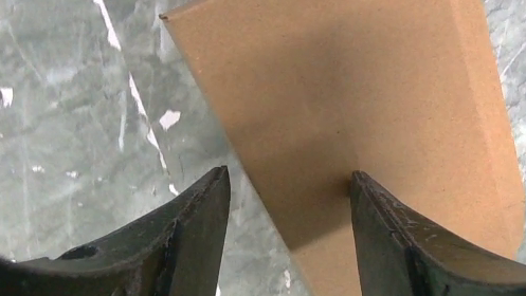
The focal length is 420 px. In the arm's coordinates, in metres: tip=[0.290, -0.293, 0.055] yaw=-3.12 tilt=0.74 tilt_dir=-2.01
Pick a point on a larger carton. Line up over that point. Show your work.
Larger carton: pixel (342, 60)
Where the gripper would land: (296, 179)
Error right in the picture ≈ 0.013 m
Error up in the picture ≈ 0.043 m
Picture right, in the arm's axes = (cos(yaw), sin(yaw)) = (cos(-3.12), sin(-3.12)) = (-1.000, -0.022)
Picture up, in the arm's axes = (-sin(yaw), cos(yaw)) = (0.022, -1.000)
Move = error right · picture right + error up · picture up = 0.013 · (-1.000, -0.022) + 0.043 · (0.022, -1.000) = (-0.012, -0.043) m
New position = tip + move = (0.290, -0.293) + (-0.012, -0.043) = (0.278, -0.336) m
Distance to move = √((-0.012)² + (-0.043)²) = 0.045 m
Lined up before the move (within 0.02 m)? 0.045 ≥ 0.02, so no
